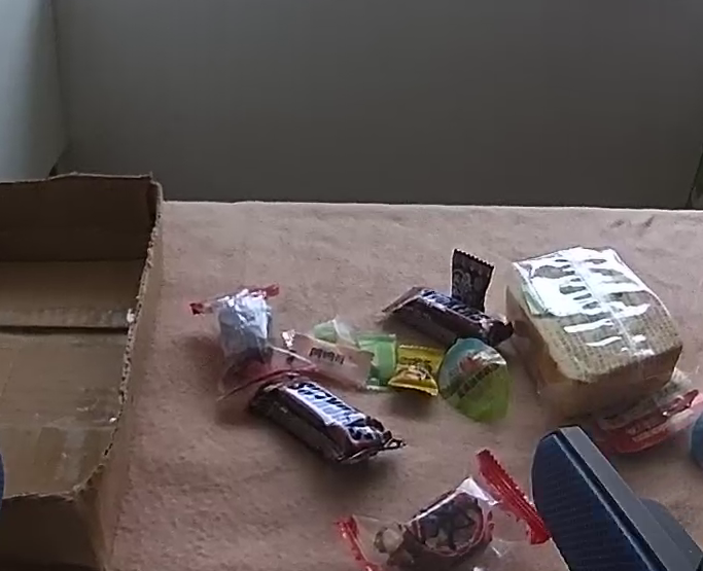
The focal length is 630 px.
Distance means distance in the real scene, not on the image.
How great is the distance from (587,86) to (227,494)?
35.48 inches

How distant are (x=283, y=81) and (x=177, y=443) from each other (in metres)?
0.690

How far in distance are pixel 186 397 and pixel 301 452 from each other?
2.80 inches

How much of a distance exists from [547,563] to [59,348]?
291 millimetres

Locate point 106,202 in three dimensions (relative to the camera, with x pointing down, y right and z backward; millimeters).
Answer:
(-56, -165, -404)

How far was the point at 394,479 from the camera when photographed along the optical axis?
11.89 inches

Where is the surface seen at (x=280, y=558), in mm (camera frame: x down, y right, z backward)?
(120, -28, -259)

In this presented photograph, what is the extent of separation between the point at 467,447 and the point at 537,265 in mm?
131

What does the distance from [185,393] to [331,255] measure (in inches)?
6.53

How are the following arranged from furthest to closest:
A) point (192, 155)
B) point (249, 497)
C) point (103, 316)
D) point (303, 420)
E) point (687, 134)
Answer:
point (687, 134) → point (192, 155) → point (103, 316) → point (303, 420) → point (249, 497)

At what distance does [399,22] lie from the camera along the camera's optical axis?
853 millimetres

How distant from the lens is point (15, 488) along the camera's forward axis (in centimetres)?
25.7

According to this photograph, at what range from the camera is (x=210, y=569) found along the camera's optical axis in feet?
0.817

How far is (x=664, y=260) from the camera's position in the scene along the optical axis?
1.629ft

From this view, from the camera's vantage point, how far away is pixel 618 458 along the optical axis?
0.321 meters

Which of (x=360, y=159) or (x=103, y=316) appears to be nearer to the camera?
(x=103, y=316)

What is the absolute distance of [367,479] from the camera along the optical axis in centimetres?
30.0

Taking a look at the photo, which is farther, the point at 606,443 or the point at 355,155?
the point at 355,155

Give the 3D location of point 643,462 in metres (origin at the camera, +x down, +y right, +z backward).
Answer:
(0.099, 0.165, -0.318)

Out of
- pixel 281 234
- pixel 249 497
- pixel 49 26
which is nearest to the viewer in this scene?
pixel 249 497

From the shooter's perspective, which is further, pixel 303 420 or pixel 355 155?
pixel 355 155

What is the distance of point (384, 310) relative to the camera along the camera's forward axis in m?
0.406

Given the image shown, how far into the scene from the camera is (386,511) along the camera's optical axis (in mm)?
286
